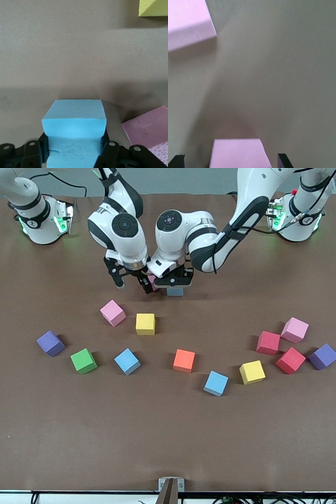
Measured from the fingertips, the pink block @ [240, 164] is 0.8 in away.
